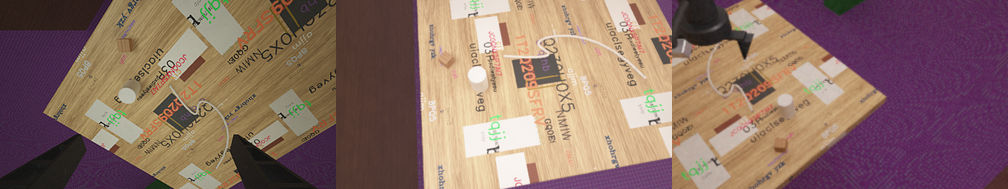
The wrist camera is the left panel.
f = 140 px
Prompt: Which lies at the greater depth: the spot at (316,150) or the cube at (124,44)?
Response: the spot at (316,150)

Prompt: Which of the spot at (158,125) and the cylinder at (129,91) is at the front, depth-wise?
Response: the cylinder at (129,91)

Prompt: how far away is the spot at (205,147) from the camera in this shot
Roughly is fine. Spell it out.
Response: four hundred ninety-four millimetres

